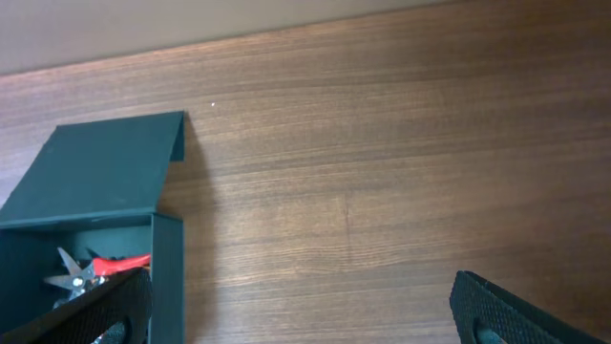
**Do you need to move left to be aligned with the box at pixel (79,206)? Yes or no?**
Yes.

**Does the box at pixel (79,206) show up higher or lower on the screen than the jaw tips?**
Higher.

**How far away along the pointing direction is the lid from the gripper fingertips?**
Approx. 28.3 centimetres.

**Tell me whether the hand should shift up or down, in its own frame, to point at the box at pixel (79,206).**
Down.

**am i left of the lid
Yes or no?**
No.

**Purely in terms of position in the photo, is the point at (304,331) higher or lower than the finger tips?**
Lower.

